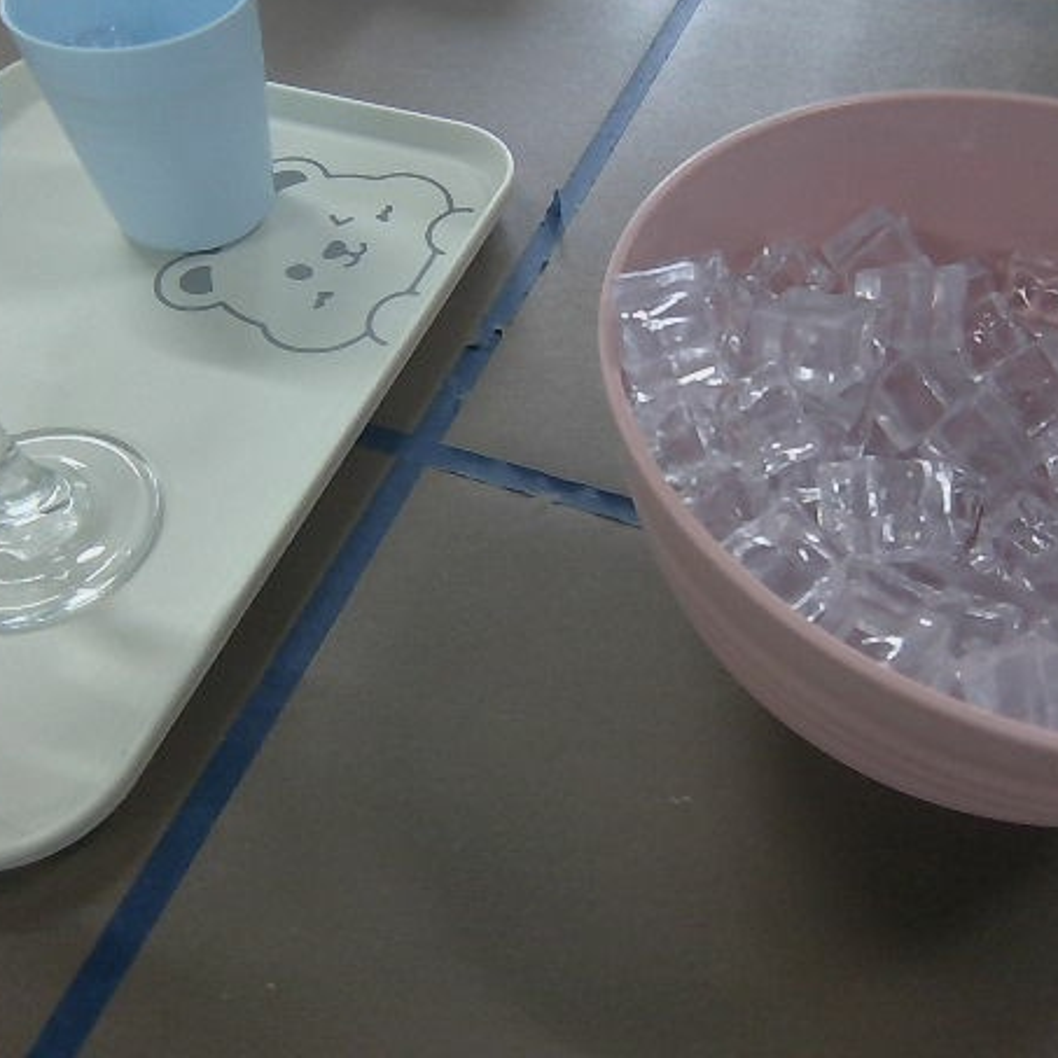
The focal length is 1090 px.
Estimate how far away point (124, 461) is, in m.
0.323
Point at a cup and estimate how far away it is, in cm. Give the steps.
Location: (188, 141)
Edges: (51, 104), (264, 80)
Apparent span = √((264 - 51)² + (104 - 80)²) = 214 px
True span ≈ 6.6 cm
Distance from the camera = focal length · true span / apparent span = 1090 · 6.6 / 214 = 33.6 cm
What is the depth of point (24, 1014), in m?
0.231
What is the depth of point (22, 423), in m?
0.335
